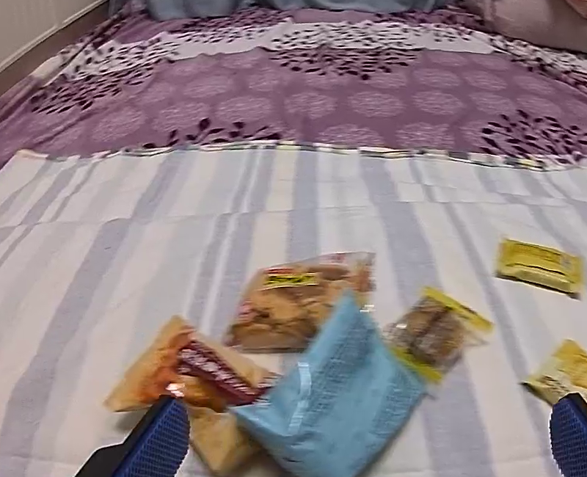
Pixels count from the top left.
Q: Measure the surface at x=286, y=197 to the surface at x=355, y=193, straight line.
A: 0.079 metres
Q: Say how far the surface at x=238, y=328 is from the surface at x=532, y=459.
A: 0.198 metres
Q: So is the surface at x=355, y=193 further from the camera than 0.99 metres, would you say? True or false?
A: False
Q: Under 0.1 metres from the camera, the surface at x=532, y=459? True or false?
A: False
Q: Could you estimate how much farther the surface at x=46, y=155 is from the camera than the surface at x=238, y=328?
A: 0.373 metres
Q: the depth at the surface at x=340, y=54?
A: 0.953 metres
